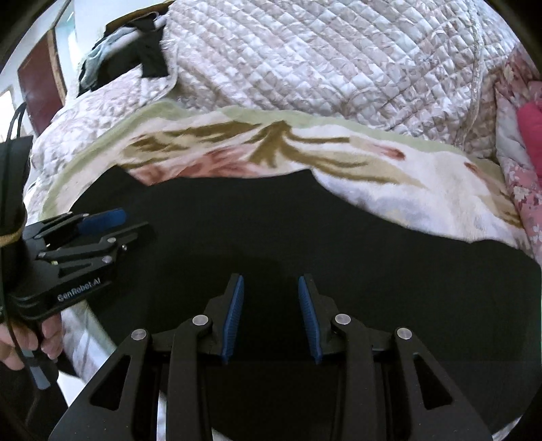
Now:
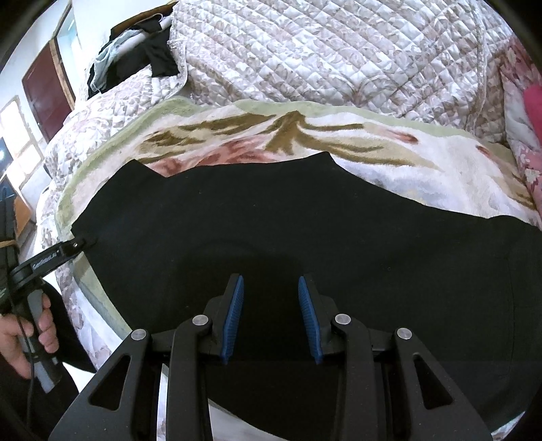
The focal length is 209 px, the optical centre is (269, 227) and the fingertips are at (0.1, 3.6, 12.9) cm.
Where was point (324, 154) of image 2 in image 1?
[306, 172]
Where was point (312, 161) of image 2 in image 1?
[294, 178]
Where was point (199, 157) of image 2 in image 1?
[182, 166]
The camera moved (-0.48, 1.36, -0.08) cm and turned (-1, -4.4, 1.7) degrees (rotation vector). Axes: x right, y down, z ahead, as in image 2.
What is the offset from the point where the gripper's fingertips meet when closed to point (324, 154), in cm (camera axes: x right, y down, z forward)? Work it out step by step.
In image 1: (306, 172)
Lens distortion: too large to triangulate
Depth by eye ≈ 20.4 cm
Right of the camera ≈ 5.8 cm
Down from the camera ≈ -7.6 cm
Offset = (right, down, depth) − fingertips = (5.8, -7.6, 20.4) − (0.1, 3.6, 12.9) = (5.7, -11.2, 7.5) cm
Would the fingertips close on that exact spot? no
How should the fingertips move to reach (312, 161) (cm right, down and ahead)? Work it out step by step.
In image 1: (294, 178)
Lens distortion: too large to triangulate
Depth by eye ≈ 20.3 cm
Right of the camera ≈ 4.4 cm
Down from the camera ≈ -6.7 cm
Offset = (right, down, depth) − fingertips = (4.4, -6.7, 20.3) − (0.1, 3.6, 12.9) = (4.3, -10.3, 7.4) cm
Would the fingertips close on that exact spot? no
